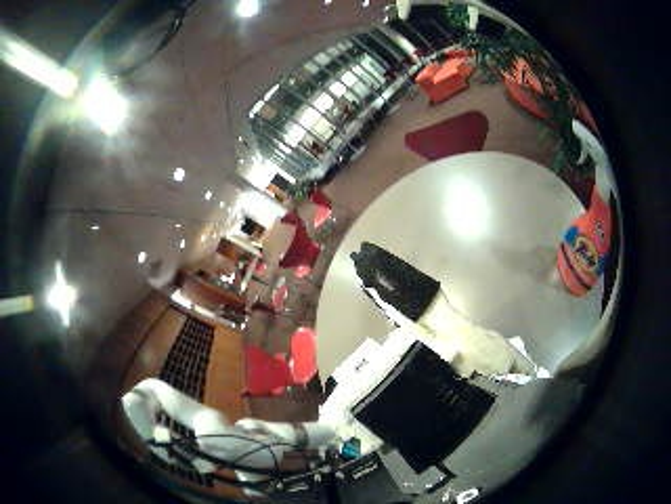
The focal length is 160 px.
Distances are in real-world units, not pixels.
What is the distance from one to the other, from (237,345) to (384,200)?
462.7 centimetres

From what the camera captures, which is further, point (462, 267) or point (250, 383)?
point (250, 383)

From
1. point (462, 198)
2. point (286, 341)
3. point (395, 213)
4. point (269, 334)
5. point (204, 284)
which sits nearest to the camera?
point (462, 198)

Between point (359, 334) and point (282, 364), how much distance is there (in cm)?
112.8

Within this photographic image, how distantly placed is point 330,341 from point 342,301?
15.5cm

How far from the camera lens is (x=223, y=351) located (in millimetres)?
2796

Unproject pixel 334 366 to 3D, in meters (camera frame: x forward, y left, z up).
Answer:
(0.445, -0.002, -0.384)

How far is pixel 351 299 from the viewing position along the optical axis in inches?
22.11

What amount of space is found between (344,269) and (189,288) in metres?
5.696

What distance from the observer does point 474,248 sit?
306mm

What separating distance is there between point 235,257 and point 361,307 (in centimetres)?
619.6

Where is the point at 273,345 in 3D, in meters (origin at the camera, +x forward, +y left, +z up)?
(2.388, 1.034, -1.674)

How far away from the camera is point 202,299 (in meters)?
3.984

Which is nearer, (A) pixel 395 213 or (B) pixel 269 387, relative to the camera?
(A) pixel 395 213

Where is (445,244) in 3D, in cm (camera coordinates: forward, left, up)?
(38.0, -30.5, 1.0)

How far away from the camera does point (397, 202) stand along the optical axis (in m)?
0.636

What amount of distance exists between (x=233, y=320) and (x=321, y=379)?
5100 millimetres

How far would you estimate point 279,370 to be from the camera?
41.32 inches

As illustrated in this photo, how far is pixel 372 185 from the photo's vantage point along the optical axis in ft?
8.726

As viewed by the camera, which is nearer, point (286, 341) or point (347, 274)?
point (347, 274)

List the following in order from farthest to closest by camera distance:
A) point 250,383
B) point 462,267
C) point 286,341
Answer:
point 286,341
point 250,383
point 462,267

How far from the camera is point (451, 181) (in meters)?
0.447

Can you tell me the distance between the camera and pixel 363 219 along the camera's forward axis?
2.552 ft
